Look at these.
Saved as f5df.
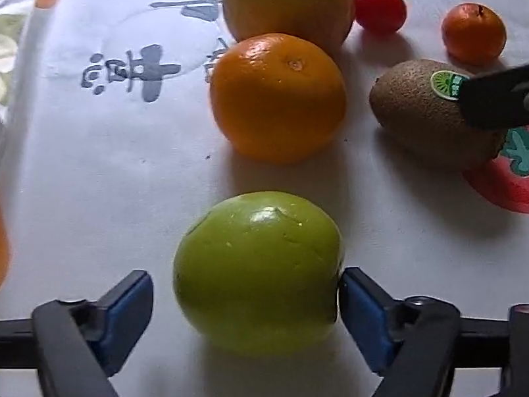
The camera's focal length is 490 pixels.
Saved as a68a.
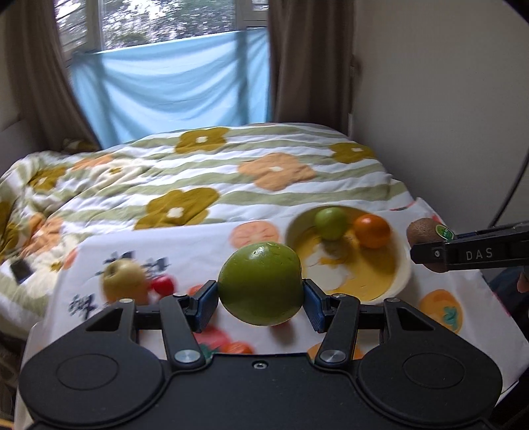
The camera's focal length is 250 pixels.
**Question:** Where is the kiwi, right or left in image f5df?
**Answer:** Right.

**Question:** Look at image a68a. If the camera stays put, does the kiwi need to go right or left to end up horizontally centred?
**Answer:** Left.

